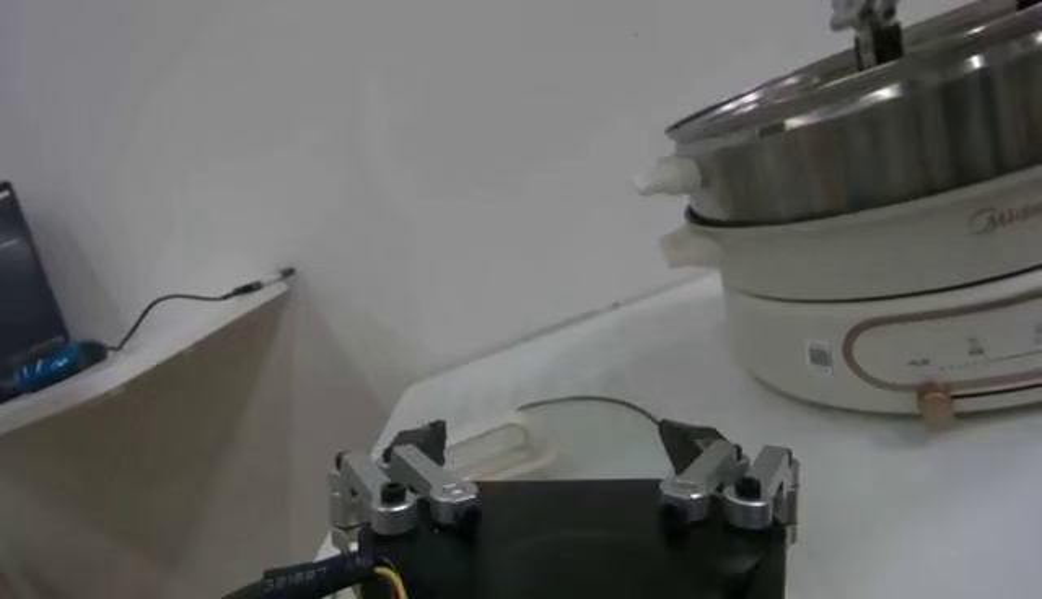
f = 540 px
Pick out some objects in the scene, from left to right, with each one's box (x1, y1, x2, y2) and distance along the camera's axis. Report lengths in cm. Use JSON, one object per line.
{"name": "black monitor", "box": [0, 182, 68, 378], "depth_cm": 76.3}
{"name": "blue black object", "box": [11, 340, 109, 394], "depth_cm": 54.8}
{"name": "white electric cooker", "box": [638, 0, 1042, 418], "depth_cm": 29.0}
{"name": "stainless steel steamer pot", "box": [668, 0, 1042, 226], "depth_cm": 25.9}

